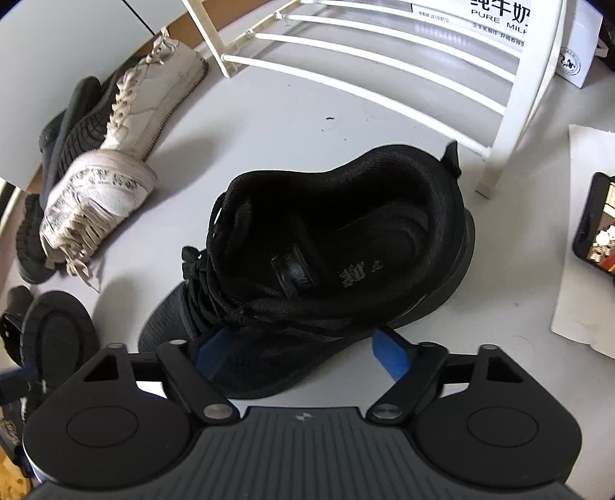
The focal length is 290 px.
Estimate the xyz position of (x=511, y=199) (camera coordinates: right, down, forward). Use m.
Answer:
(0.181, -0.056, 0.200)

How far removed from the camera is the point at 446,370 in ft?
0.26

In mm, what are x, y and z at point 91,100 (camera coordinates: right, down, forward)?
(-394, -298, 355)

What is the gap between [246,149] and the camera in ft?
1.01

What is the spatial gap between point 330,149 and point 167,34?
35.6 cm

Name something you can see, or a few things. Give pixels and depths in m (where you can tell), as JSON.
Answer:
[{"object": "pale floor", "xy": [268, 115], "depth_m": 0.314}, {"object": "white rack", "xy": [384, 57], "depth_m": 0.237}, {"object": "black sneaker", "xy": [327, 265]}]

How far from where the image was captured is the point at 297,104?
304 mm

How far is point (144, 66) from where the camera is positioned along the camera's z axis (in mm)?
295

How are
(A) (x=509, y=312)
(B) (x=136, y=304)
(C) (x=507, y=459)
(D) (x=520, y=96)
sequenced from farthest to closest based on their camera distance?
(B) (x=136, y=304) → (A) (x=509, y=312) → (D) (x=520, y=96) → (C) (x=507, y=459)

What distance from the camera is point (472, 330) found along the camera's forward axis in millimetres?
187

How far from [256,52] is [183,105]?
0.15 meters

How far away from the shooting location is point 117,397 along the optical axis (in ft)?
0.17

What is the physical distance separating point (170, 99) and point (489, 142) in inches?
17.19

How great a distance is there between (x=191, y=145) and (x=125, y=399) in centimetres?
36.2

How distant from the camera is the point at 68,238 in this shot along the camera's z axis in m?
0.30

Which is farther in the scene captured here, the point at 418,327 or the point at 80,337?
the point at 80,337

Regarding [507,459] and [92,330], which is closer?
[507,459]

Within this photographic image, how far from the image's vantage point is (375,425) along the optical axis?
0.175 feet
